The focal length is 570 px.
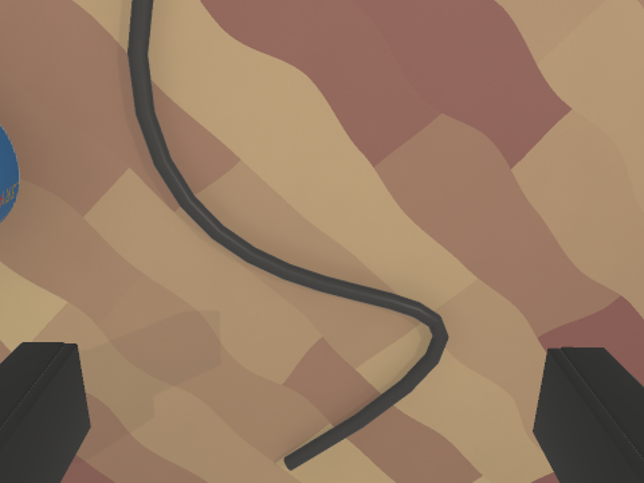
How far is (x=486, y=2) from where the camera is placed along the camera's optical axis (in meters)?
0.173

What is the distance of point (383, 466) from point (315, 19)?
0.180 meters

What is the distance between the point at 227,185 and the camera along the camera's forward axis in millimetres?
191

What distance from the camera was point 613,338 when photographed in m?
0.223

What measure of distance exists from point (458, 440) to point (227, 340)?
0.106 meters

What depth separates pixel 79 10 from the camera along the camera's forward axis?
168 mm

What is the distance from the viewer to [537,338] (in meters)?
0.222

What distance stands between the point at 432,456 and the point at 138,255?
147 mm

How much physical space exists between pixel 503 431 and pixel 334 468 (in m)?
0.072

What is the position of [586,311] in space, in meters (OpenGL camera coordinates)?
(0.100, -0.027, -0.218)

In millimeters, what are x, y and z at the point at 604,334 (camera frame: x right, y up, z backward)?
(108, -36, -222)

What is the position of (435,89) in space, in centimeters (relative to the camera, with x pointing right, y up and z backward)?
(3.6, 4.8, -18.2)

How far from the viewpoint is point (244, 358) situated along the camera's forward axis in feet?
0.717

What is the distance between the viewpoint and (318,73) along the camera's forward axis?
0.585 feet

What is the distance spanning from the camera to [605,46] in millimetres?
180

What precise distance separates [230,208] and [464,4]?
98 mm

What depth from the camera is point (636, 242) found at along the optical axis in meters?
0.207
